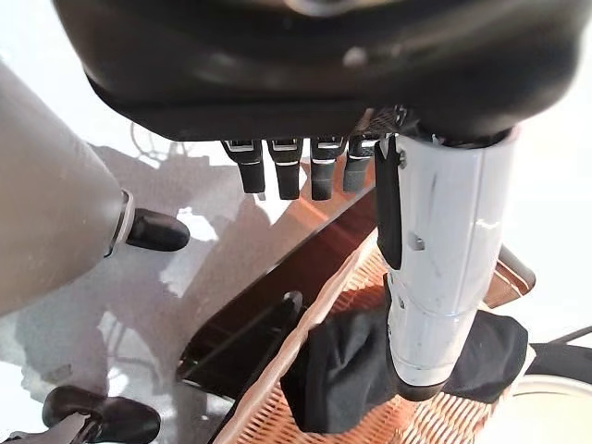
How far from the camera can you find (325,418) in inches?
7.41

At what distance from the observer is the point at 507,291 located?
37.9 cm

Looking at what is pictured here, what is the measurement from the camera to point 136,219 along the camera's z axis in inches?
17.24

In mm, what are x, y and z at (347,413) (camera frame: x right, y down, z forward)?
(27, 125, 191)

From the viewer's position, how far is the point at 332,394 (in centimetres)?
19.0

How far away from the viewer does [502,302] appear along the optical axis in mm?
392

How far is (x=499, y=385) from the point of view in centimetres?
24.4

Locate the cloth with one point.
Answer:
(337,369)

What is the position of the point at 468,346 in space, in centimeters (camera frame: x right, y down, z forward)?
(12.1, 9.5, 22.1)

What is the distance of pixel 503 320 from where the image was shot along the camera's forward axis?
0.253m

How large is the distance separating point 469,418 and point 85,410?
481 mm

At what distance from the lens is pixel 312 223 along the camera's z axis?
0.598 m
